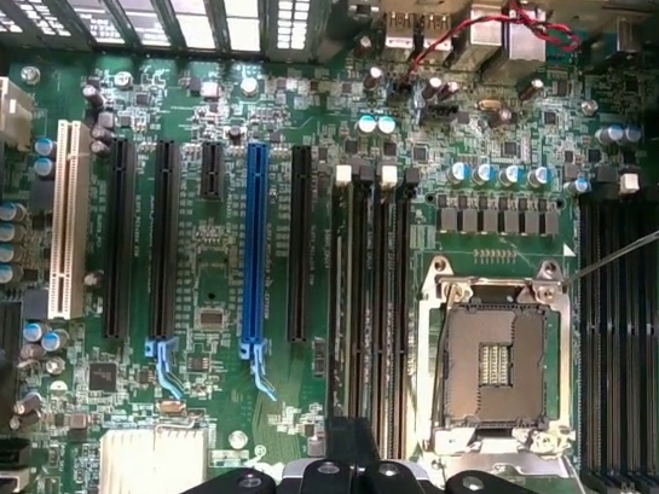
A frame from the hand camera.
Question: For the log: distance between the point at 207,376 and the CPU socket at 492,361, in centimetres?
Answer: Around 13.6cm.

Question: distance from the point at 591,239 to the point at 169,346, in centimetres?
Answer: Around 20.6cm.

Question: Distance of the point at 431,330 relative to the point at 81,213, in centimetres?
Answer: Around 16.9cm.

Question: How far is the CPU socket at 492,361 from me, looking through this camera, in centimetres?
Answer: Around 23.1cm.

Question: How far away does the point at 398,156 sit from the point where this was shot, in centimetres?
Answer: Around 23.3cm.

